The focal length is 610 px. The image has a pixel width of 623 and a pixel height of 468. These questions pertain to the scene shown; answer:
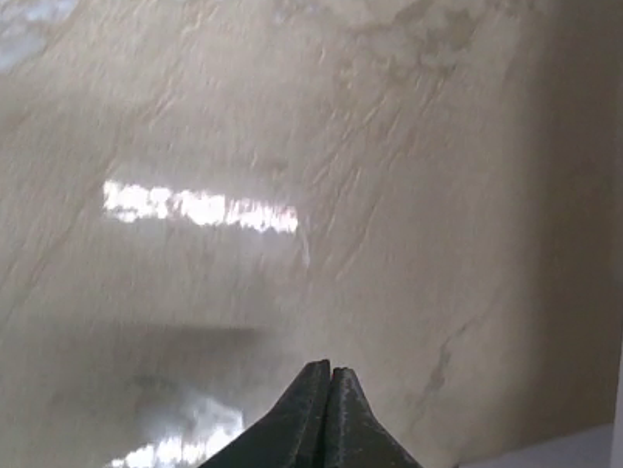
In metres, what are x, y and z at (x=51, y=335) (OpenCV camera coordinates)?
(-0.062, 0.024, 0.148)

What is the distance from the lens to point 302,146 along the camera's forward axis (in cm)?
16.9

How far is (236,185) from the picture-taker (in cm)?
16.3

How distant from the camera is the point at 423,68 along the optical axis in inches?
7.14

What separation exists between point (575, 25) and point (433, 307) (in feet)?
0.35

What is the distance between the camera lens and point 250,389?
0.17 metres

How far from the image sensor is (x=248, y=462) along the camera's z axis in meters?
0.09

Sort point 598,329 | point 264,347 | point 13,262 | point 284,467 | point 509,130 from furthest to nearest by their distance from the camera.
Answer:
point 598,329 > point 509,130 > point 264,347 > point 13,262 > point 284,467

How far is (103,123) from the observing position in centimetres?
14.9

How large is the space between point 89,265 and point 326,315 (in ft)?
0.21

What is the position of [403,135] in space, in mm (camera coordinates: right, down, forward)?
(28, -29, 180)

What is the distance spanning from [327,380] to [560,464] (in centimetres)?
11.8

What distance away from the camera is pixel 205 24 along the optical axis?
0.16 m

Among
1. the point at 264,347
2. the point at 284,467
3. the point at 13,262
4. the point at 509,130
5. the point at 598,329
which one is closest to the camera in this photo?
the point at 284,467

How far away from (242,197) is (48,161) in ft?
0.15

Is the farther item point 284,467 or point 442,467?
point 442,467

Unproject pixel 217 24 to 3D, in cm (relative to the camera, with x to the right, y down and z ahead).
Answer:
(-2.3, -5.2, 15.7)

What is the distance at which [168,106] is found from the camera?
6.08 inches

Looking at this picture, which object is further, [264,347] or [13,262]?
[264,347]

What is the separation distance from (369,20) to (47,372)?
12.5cm

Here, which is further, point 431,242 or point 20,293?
point 431,242

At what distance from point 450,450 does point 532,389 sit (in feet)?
0.13

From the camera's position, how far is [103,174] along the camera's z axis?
0.15 meters
